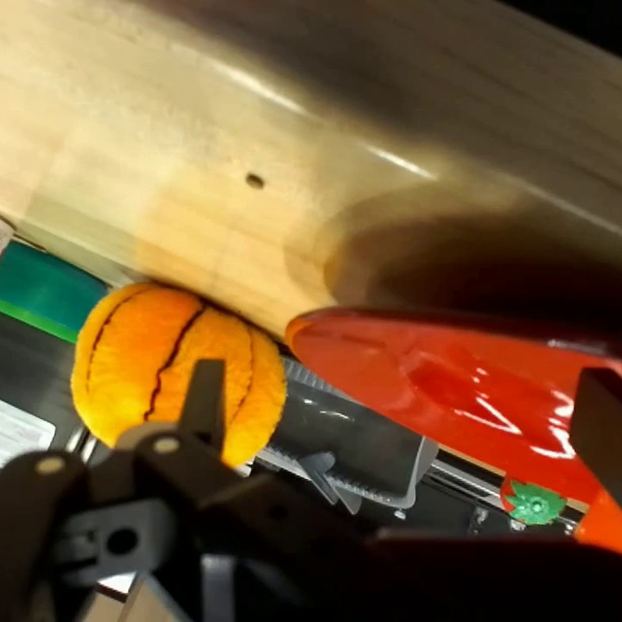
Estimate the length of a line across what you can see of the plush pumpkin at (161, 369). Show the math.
Real size ≈ 12.9 cm
Endpoints: (75, 355), (285, 389)
Size in the image = √((285 − 75)² + (389 − 355)²) = 213 px
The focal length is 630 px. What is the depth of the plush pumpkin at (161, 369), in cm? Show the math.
Distance from the camera = focal length × real size / size in the image = 630 × 12.9 / 213 = 38.2 cm
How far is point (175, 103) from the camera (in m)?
0.139
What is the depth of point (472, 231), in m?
0.143
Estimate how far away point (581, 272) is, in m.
0.141
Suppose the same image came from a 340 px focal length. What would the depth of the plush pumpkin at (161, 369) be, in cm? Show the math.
Distance from the camera = focal length × real size / size in the image = 340 × 12.9 / 213 = 20.6 cm
